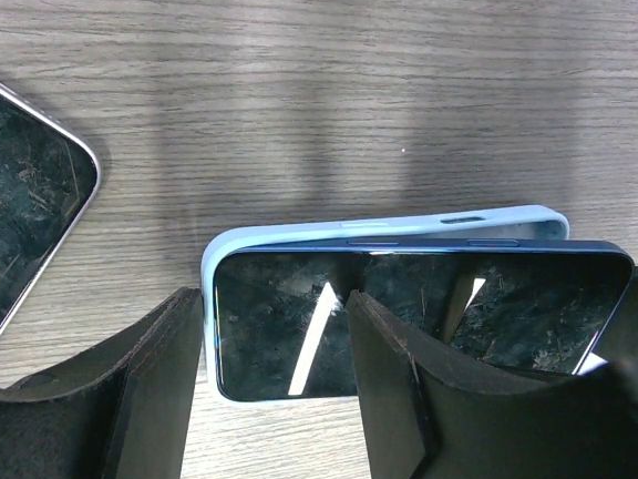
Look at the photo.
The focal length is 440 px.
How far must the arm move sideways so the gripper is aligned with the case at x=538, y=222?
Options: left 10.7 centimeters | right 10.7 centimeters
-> right 10.7 centimeters
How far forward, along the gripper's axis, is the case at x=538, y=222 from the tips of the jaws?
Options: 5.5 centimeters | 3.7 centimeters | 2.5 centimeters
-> 3.7 centimeters
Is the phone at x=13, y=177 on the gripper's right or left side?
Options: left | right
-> left
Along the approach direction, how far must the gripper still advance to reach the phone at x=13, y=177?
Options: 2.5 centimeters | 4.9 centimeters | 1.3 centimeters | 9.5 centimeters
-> 1.3 centimeters
